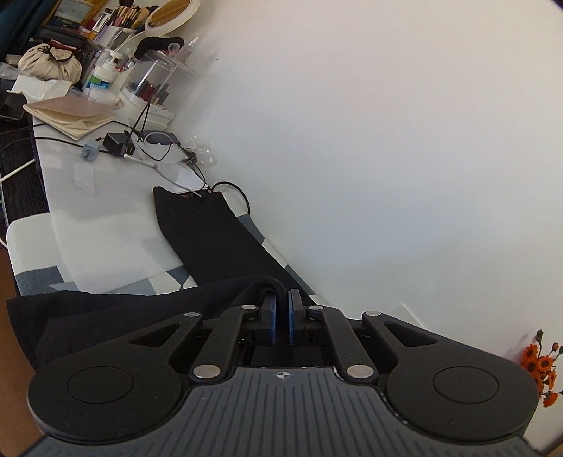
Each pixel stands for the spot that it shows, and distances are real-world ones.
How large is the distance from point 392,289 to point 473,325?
0.978 ft

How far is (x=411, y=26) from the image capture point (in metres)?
0.488

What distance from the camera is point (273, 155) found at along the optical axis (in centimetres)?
69.4

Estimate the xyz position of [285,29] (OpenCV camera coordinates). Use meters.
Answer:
(0.007, -0.597, 0.601)

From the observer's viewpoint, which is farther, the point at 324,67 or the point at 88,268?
the point at 324,67

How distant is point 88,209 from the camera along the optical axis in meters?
0.331

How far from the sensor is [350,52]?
565 millimetres

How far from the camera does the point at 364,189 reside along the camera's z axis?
63.7 centimetres

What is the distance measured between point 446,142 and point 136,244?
2.351 feet

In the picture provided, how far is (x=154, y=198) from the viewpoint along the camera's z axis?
0.488 m

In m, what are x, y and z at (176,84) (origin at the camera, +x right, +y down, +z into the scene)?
(-0.331, -0.457, 0.673)

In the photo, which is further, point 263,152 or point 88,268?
point 263,152

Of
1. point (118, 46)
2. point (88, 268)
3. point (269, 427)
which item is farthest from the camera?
point (118, 46)

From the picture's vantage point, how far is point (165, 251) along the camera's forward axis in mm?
421

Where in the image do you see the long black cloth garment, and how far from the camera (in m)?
(214, 232), 0.557 m

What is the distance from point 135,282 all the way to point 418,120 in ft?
2.283

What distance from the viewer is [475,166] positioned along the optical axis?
52.4 centimetres

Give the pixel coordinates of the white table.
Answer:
(106, 218)

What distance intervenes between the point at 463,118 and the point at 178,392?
0.747 m
